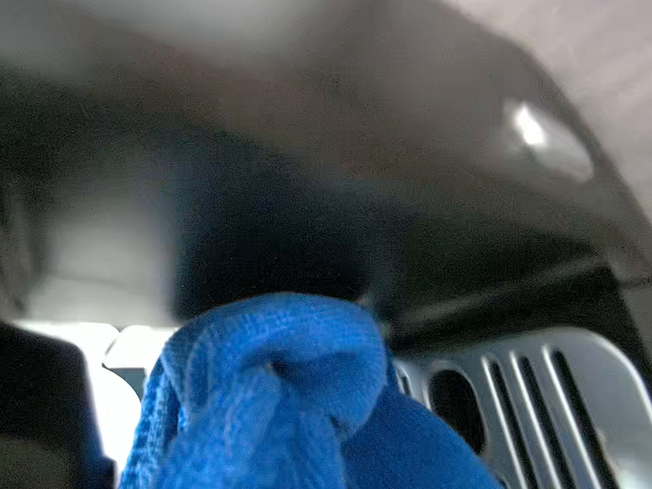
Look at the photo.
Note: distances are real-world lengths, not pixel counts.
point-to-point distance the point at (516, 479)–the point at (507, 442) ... 0.4 in.
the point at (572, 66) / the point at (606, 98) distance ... 0.7 in.
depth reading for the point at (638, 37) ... 4.7 in.
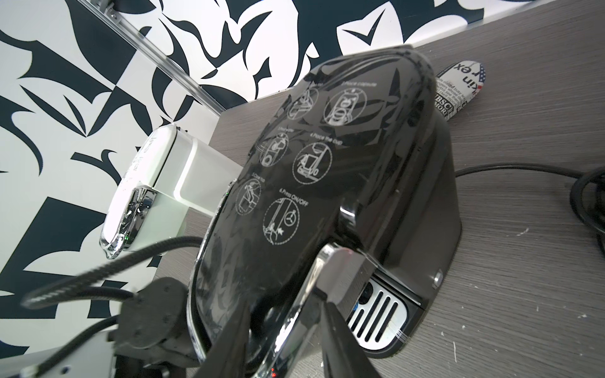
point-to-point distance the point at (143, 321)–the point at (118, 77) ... 28.3 in.
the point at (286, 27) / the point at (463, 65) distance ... 15.1 in.
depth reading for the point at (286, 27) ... 19.3 in.
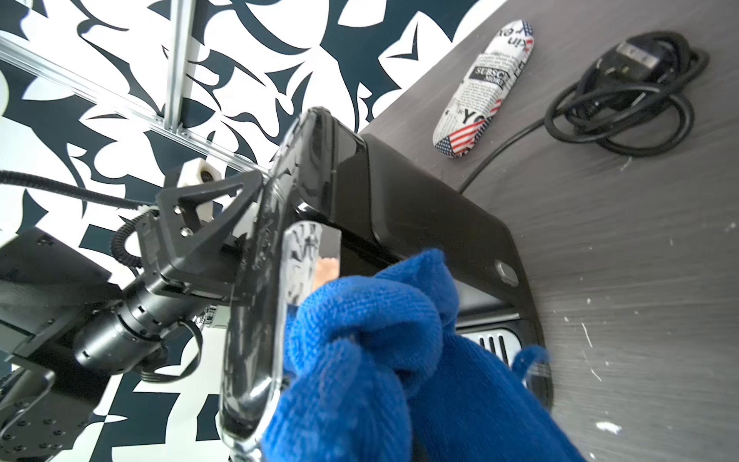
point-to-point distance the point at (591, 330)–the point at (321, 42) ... 23.2 in.
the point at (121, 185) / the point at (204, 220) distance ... 28.0 in.
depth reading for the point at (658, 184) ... 7.8 in.
